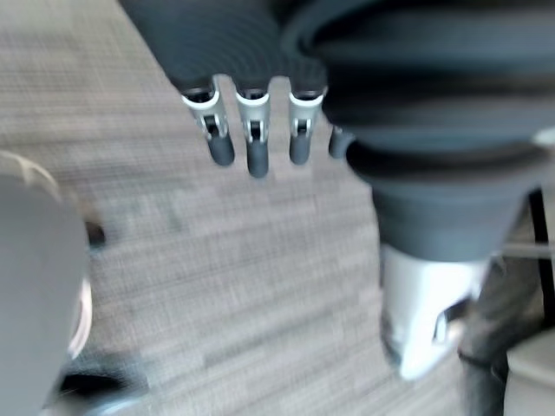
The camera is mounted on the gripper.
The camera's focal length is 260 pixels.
- more remote of the spot at column 103, row 292 and the spot at column 482, row 302: The spot at column 482, row 302.
- greater camera distance (the spot at column 280, row 215, the spot at column 373, row 359): The spot at column 373, row 359.
- more distant: the spot at column 199, row 197 or the spot at column 342, row 172: The spot at column 342, row 172.
- the spot at column 341, row 340 z-depth: 71.4cm.
- the spot at column 103, row 292 ↔ the spot at column 199, row 197 distance: 24.6cm.
